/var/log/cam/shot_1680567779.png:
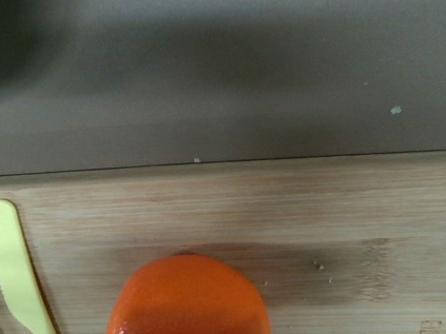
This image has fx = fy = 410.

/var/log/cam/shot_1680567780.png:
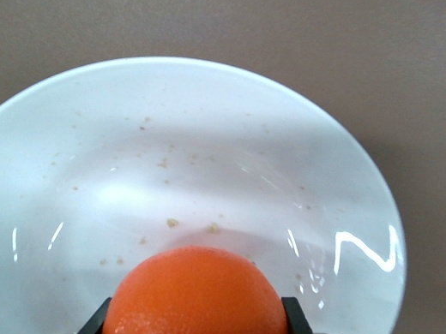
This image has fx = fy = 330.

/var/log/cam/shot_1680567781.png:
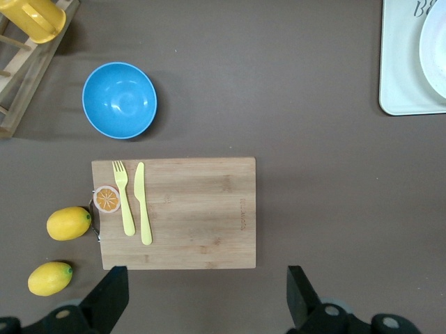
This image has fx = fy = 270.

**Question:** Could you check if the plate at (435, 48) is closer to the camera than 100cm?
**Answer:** Yes

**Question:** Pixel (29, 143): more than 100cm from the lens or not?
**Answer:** No

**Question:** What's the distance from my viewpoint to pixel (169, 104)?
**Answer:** 53.2cm

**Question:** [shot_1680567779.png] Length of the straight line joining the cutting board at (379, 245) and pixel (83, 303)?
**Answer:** 15.1cm

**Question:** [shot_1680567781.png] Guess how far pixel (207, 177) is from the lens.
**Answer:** 54.1cm

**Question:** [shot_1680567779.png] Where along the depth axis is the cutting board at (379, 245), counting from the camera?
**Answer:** 18.3cm

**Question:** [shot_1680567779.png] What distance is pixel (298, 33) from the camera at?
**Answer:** 16.4cm

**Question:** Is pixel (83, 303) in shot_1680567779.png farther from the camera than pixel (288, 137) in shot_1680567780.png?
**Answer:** Yes

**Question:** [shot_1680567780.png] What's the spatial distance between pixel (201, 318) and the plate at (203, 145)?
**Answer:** 8.4cm

